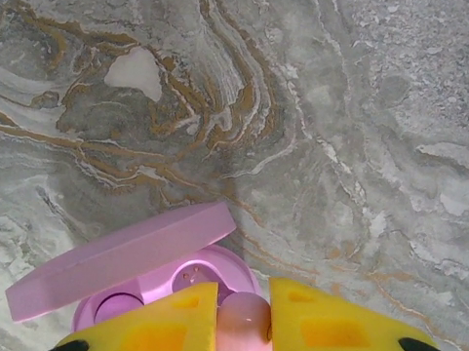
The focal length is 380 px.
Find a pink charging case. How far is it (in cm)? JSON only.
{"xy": [150, 259], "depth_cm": 8.2}
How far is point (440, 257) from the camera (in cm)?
14.0
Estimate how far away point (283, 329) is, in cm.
6.7
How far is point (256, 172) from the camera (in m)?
0.139
